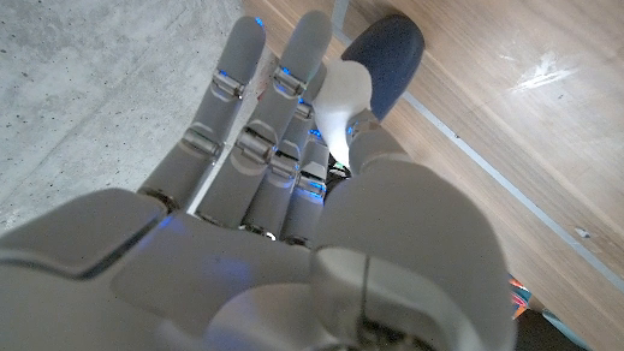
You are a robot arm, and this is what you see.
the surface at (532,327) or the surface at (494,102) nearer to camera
The surface at (494,102), it seems.
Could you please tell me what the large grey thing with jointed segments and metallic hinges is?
It is a robotic hand with jointed fingers.
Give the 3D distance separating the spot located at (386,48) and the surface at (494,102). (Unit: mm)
Looks like 132 millimeters.
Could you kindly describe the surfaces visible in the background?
A wood-grain surface and a mottled grey surface
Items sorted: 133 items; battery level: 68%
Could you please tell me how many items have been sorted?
133 items
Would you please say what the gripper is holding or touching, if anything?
A smooth white object with a dark, rounded end
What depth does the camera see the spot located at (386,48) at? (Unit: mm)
Roughly 278 millimeters from the viewpoint.
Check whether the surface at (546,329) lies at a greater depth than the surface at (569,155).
yes
